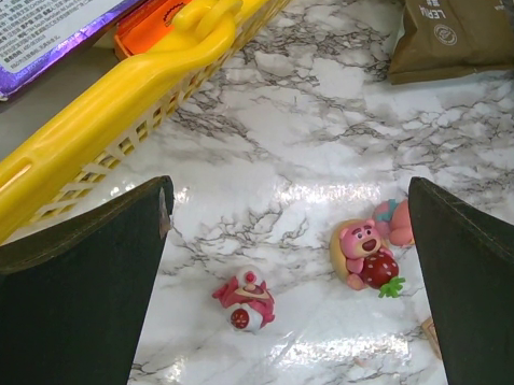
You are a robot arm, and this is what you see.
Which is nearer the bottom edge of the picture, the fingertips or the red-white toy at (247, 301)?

the red-white toy at (247, 301)

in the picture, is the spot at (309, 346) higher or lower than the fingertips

lower

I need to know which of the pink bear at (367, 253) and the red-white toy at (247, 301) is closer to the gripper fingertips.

red-white toy

